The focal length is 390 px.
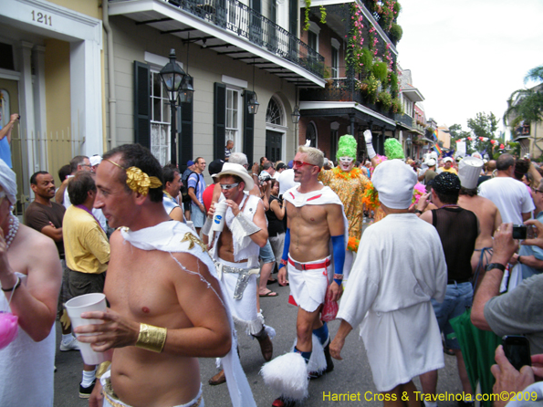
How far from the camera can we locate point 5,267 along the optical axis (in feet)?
5.40

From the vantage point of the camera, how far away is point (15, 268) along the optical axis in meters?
1.94

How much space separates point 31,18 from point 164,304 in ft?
24.5

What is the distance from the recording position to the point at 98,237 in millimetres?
3735

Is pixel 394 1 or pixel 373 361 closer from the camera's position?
pixel 373 361

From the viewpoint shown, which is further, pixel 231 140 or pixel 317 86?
pixel 317 86

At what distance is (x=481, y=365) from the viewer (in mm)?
2235

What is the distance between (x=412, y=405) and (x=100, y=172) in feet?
7.87

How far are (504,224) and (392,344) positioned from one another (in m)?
1.02

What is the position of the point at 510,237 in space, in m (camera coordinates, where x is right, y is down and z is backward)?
(1.33, 0.19, -2.19)

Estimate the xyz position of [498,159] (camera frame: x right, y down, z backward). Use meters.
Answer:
(3.27, -0.64, -5.68)

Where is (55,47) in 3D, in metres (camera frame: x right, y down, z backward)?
(-4.53, -3.26, -8.28)

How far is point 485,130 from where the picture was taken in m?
74.5

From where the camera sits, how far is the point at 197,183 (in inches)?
324

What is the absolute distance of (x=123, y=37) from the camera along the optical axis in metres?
8.90

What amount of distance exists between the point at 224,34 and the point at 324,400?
960cm

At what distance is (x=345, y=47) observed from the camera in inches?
875

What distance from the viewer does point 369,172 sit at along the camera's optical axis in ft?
44.7

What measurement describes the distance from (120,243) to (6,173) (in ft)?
2.16

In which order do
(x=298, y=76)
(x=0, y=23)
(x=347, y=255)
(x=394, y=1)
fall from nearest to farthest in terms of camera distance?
(x=347, y=255) < (x=0, y=23) < (x=298, y=76) < (x=394, y=1)

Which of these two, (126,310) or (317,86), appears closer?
(126,310)

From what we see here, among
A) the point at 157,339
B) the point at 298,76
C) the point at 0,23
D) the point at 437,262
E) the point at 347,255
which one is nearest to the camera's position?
the point at 157,339

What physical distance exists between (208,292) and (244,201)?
228cm
